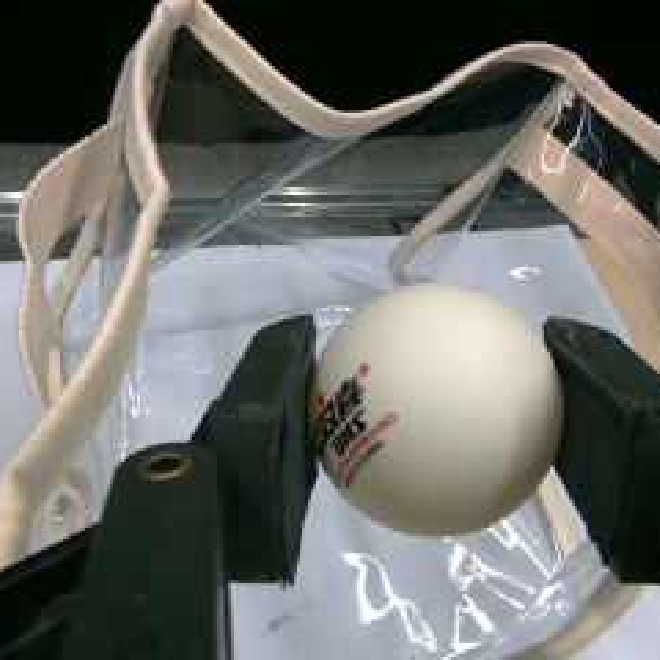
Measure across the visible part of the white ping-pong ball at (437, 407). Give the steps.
Real size ≈ 3.8 cm
Edge pixels: (437, 284), (437, 537)
Size in the image = 537 − 284 = 253 px
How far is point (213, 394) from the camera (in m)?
0.330
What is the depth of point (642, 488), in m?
0.073
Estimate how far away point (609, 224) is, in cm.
29.3
